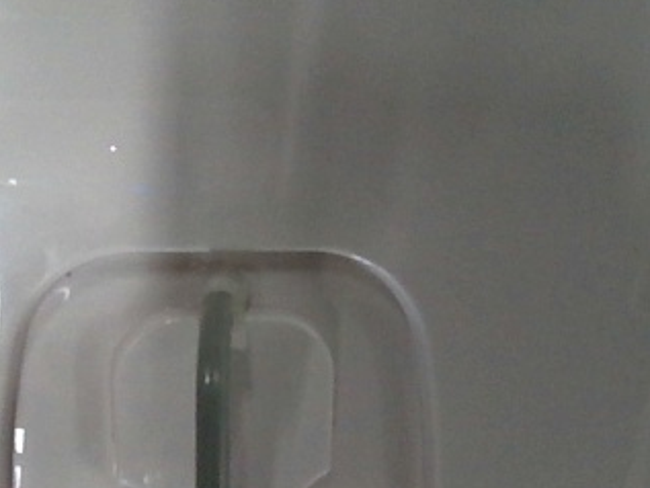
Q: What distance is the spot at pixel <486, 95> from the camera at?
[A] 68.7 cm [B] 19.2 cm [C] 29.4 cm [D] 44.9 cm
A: B
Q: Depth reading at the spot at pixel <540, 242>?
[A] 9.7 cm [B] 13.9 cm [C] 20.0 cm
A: C
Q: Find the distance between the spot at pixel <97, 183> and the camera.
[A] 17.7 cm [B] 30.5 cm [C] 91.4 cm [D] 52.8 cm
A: A
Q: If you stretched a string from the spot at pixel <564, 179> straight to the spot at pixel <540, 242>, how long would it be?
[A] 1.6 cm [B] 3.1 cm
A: A
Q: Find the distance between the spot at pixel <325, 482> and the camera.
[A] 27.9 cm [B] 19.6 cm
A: B
